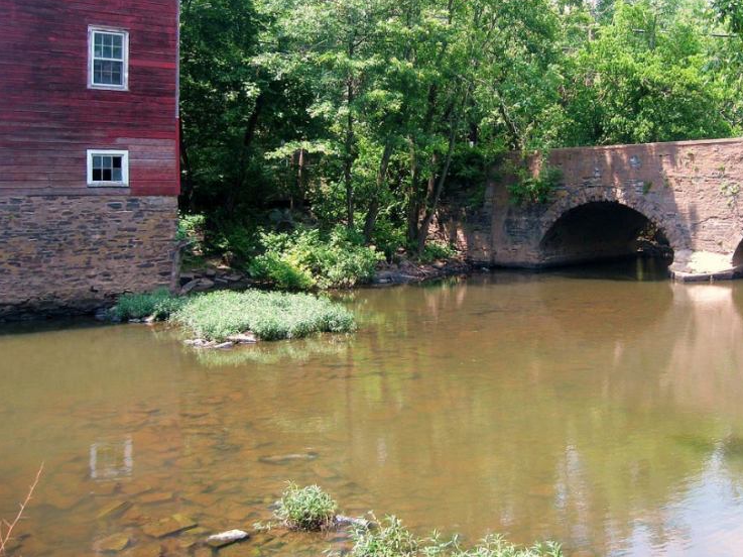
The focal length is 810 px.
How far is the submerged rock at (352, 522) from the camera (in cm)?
626.0
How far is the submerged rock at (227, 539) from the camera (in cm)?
599.6
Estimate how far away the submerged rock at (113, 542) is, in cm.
598.0
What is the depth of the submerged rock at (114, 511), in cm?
660.2
